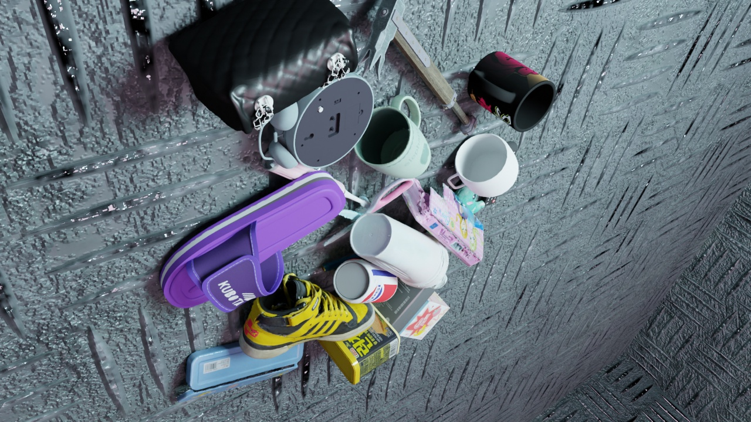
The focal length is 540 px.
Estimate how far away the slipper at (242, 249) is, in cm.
68.5
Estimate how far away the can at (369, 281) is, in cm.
89.0
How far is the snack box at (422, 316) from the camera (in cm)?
107.9
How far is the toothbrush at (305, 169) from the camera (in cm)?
74.1
